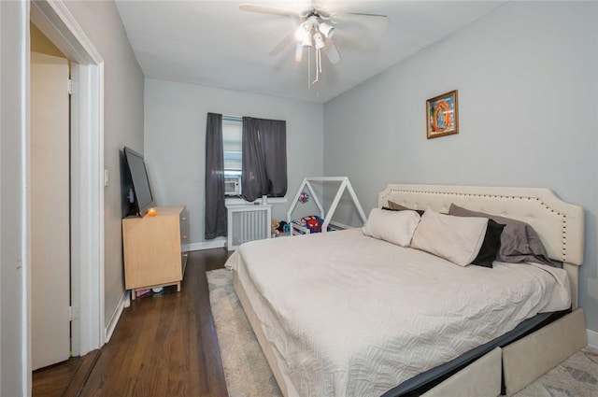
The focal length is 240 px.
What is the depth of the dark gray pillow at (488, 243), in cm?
169.7
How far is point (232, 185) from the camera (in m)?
4.11
